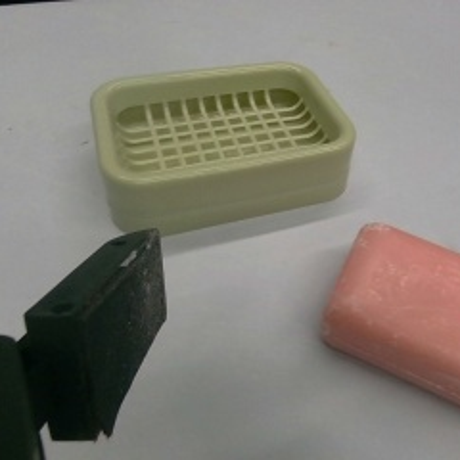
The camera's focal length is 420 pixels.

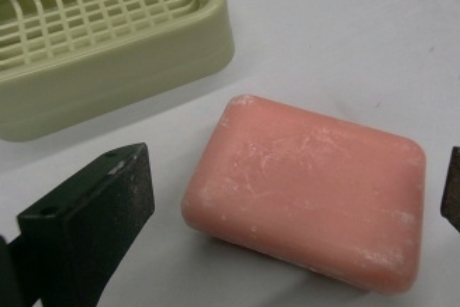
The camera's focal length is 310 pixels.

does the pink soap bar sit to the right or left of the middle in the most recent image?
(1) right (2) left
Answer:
(1)
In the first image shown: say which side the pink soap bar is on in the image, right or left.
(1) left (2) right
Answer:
(2)
